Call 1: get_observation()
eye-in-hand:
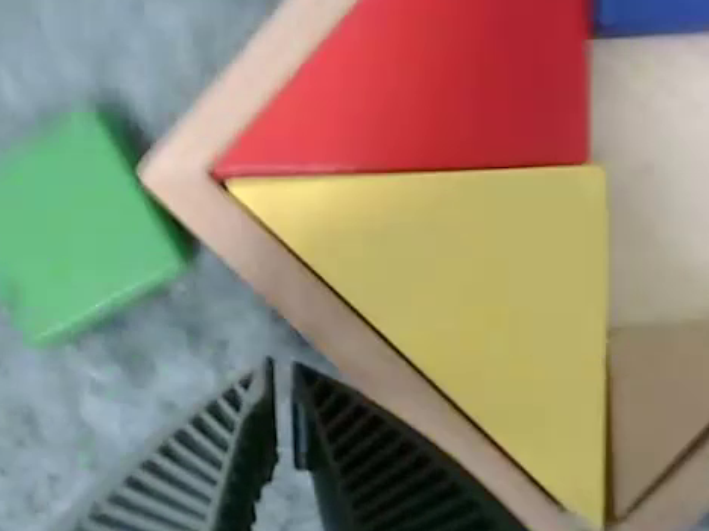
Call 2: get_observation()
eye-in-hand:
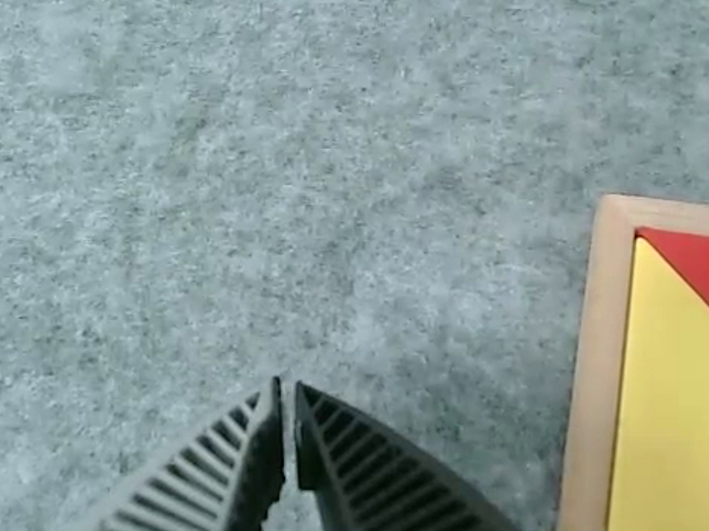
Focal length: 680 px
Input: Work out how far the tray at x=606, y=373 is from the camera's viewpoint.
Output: 0.171 meters.
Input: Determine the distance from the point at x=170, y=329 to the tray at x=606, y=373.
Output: 0.124 meters.
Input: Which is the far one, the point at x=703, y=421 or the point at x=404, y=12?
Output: The point at x=404, y=12.
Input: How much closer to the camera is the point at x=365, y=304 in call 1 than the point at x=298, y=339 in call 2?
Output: 0.068 meters.
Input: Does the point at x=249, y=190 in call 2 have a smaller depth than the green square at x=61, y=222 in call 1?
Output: No.
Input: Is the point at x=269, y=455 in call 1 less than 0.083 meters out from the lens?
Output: No.
